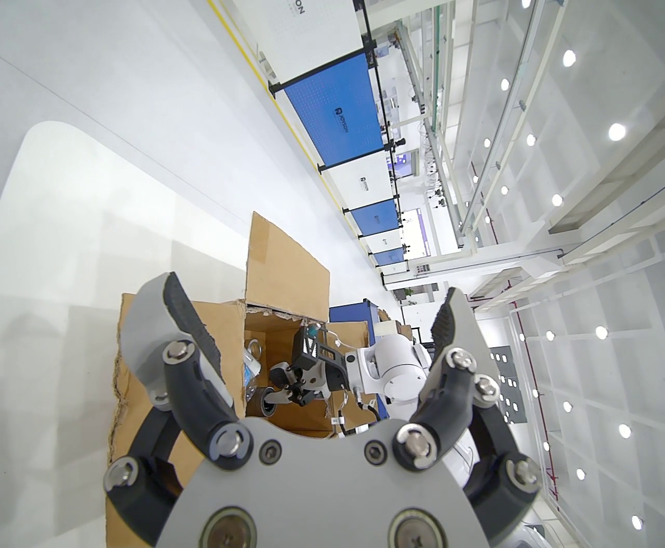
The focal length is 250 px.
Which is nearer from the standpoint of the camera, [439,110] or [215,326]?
[215,326]

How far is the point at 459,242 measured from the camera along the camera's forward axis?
6.383 meters

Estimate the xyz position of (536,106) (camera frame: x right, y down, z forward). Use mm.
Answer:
(3821, -3117, 4109)

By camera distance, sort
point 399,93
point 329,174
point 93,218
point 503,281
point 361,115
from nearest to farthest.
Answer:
point 93,218
point 361,115
point 329,174
point 399,93
point 503,281

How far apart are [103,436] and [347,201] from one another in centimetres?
471.1

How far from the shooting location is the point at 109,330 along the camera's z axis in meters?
0.288

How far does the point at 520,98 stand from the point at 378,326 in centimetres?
486.7

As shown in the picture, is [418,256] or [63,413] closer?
[63,413]

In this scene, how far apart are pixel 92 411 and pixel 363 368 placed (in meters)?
0.366

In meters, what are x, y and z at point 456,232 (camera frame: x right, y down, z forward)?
(3.465, -1.243, 6.412)

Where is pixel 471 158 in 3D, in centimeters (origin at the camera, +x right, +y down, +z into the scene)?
(405.1, -335.5, 662.7)

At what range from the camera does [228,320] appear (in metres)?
0.272

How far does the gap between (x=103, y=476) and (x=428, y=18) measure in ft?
26.047

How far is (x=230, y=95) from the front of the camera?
6.167 ft

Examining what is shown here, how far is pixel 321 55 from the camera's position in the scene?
2.314 m

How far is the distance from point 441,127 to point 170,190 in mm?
7781

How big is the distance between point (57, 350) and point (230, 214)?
156.6cm

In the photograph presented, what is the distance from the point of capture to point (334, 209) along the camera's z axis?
14.120ft

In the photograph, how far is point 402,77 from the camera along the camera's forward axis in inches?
210.97

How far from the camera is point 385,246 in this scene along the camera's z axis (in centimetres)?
598.5

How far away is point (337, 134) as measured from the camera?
321.9 centimetres

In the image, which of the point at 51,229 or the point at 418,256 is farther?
the point at 418,256

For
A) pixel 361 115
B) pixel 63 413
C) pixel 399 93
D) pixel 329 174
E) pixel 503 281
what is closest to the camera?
pixel 63 413
